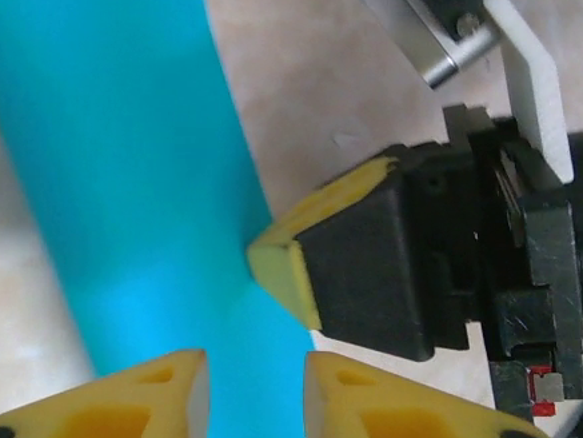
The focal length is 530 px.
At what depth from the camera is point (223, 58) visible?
0.193 meters

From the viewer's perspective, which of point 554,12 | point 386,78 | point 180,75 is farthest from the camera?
point 554,12

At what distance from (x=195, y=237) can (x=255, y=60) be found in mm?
73

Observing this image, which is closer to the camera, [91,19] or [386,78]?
[91,19]

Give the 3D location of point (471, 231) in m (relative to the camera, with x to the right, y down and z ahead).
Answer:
(0.053, 0.004, 0.159)

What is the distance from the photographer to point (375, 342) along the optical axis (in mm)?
173

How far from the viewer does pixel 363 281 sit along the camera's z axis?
16.6 cm

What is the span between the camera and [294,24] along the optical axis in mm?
212

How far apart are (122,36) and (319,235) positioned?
91 millimetres

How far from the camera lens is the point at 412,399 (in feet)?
0.249

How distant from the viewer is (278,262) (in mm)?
179

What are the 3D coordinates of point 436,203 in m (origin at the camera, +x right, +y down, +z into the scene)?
(0.042, -0.005, 0.158)

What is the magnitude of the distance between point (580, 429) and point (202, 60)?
0.322 meters

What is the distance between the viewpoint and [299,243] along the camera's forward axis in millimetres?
167

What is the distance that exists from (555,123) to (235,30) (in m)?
0.116

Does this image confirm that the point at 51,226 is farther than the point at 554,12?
No

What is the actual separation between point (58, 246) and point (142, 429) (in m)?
0.101

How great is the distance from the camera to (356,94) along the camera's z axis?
233 millimetres

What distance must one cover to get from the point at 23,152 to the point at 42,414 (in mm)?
105

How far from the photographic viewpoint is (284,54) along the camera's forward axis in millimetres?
210

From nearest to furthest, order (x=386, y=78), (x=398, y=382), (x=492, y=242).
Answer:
(x=398, y=382), (x=492, y=242), (x=386, y=78)

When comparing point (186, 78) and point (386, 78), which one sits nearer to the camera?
point (186, 78)

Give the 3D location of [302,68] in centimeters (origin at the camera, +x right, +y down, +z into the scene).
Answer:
(0.4, -6.2, 21.5)
